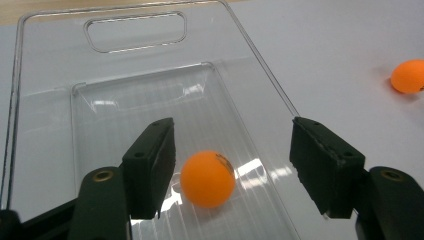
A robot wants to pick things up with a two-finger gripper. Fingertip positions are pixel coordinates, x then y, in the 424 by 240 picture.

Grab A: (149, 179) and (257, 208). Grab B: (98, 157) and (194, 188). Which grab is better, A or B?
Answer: A

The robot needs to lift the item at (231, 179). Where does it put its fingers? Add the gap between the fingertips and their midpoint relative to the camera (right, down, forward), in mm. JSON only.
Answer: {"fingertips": [[169, 171], [242, 199]], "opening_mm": 63, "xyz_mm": [-5, 52, 174]}

